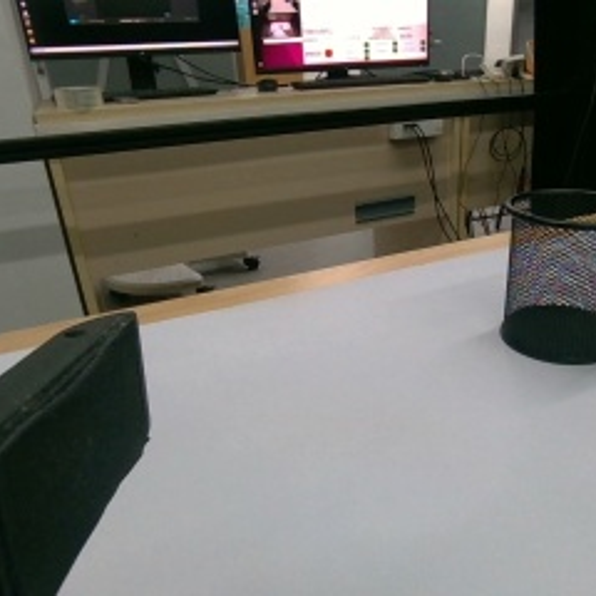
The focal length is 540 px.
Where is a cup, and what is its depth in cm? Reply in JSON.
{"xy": [572, 274], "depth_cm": 33.4}
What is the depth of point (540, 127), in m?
1.52
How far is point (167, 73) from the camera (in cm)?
184.5
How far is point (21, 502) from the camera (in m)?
0.06
